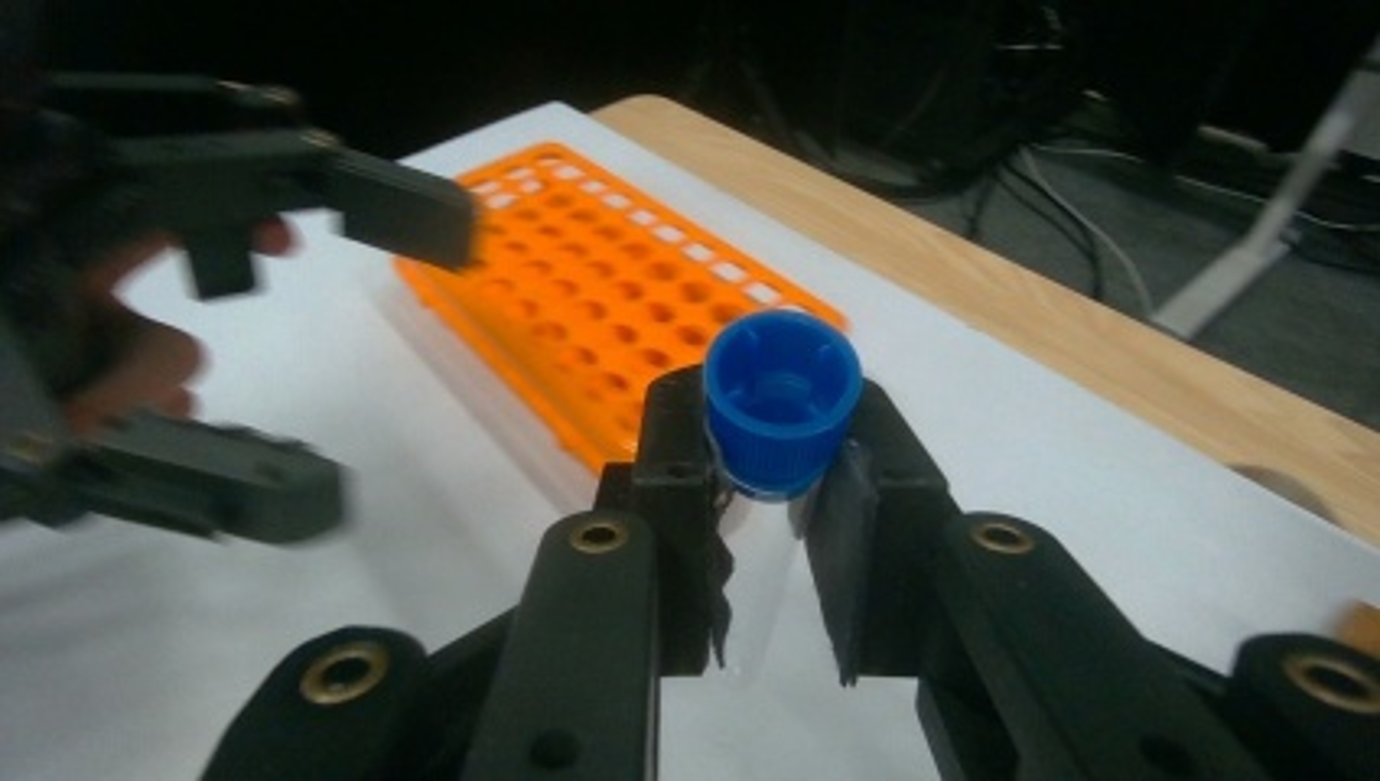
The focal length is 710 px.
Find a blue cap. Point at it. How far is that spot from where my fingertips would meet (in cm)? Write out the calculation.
Where the fingertips would meet: at (744, 430), depth ≈ 11.2 cm
Blue cap: at (782, 398), depth ≈ 9.4 cm
Ahead = object depth - fingertip depth = 9.4 - 11.2 = -1.8 cm
Right of the fingertips ≈ 0.4 cm
Down from the fingertips ≈ -0.5 cm
Total distance = √(ahead² + right² + down²) = √((-1.8)² + 0.4² + (-0.5)²) = 1.9 cm
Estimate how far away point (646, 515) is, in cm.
7.7
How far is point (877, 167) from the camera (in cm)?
162.2
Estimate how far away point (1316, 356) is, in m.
1.232
